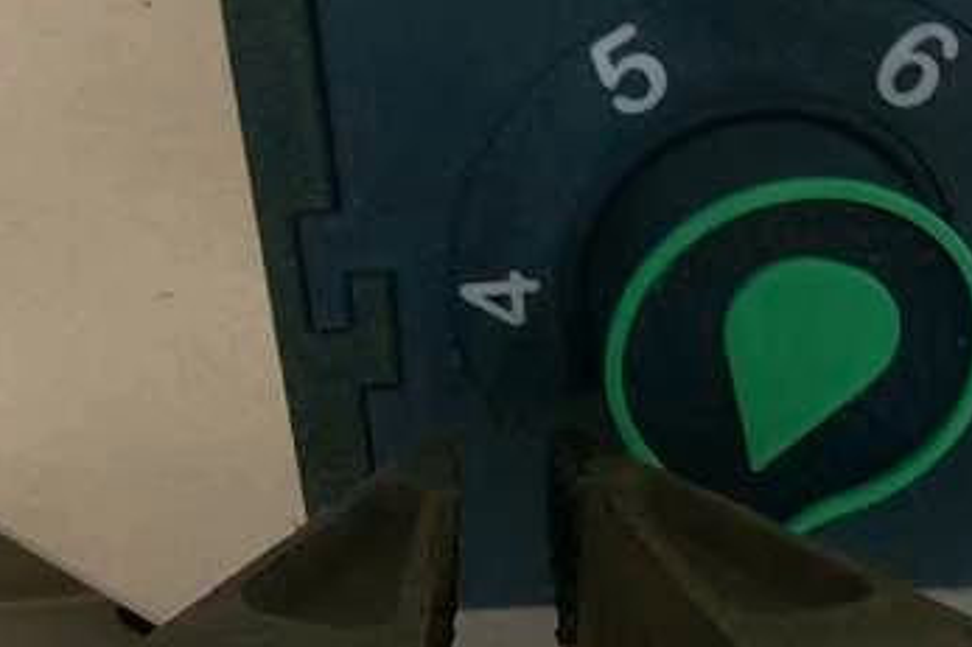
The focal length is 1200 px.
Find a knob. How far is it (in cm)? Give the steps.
Pixel: (799, 357)
Edges: (718, 129), (858, 510)
Apparent size = √((858 - 718)² + (510 - 129)²) = 406 px
Real size ≈ 4.6 cm
Depth = focal length · real size / apparent size = 1200 · 4.6 / 406 = 13.6 cm
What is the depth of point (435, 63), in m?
0.137
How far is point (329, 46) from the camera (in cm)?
13.7
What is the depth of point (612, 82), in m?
0.137
